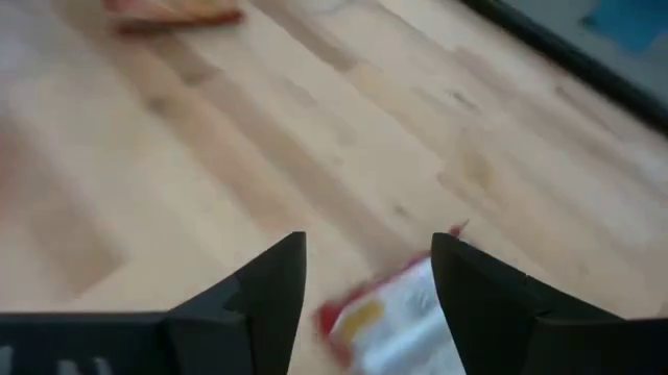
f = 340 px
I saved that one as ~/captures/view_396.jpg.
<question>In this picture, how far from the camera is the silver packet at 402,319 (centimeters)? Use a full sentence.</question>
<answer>The estimated depth of the silver packet at 402,319 from the camera is 21.2 centimeters.</answer>
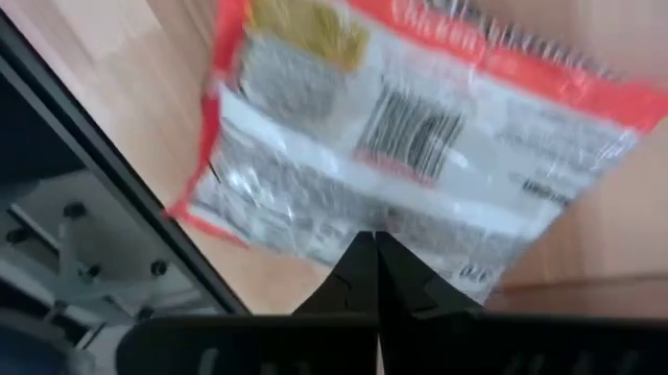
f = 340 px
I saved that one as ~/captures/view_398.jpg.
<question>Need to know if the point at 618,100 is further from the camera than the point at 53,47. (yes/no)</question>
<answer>no</answer>
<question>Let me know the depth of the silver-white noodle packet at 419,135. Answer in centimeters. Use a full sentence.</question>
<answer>The depth of the silver-white noodle packet at 419,135 is 10.1 centimeters.</answer>
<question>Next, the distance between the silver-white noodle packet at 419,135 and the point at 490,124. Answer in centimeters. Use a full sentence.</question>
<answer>Going straight from the silver-white noodle packet at 419,135 to the point at 490,124 covers 2.1 centimeters.</answer>
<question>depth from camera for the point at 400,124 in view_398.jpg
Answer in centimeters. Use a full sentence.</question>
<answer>The point at 400,124 in view_398.jpg lies at roughly 10.0 centimeters from the camera.</answer>
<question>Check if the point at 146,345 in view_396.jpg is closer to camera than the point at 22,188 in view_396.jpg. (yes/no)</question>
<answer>yes</answer>
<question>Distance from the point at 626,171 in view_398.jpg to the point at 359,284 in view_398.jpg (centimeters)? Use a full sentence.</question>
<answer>The segment joining the point at 359,284 in view_398.jpg and the point at 626,171 in view_398.jpg has a length of 11.4 centimeters.</answer>
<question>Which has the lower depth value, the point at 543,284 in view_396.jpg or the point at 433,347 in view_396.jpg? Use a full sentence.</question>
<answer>From the camera's viewpoint, the closer of the point at 543,284 in view_396.jpg and the point at 433,347 in view_396.jpg is the point at 543,284 in view_396.jpg.</answer>
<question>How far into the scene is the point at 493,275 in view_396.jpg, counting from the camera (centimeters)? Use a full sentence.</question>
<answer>The point at 493,275 in view_396.jpg is at a depth of 7.5 centimeters.</answer>
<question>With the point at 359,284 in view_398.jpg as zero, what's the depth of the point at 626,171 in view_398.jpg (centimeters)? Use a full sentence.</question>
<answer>The depth of the point at 626,171 in view_398.jpg exceeds that of the point at 359,284 in view_398.jpg by 5.0 centimeters.</answer>
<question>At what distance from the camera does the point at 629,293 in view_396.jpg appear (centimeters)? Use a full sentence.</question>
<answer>The distance between the camera and the point at 629,293 in view_396.jpg comes out to 30.7 centimeters.</answer>
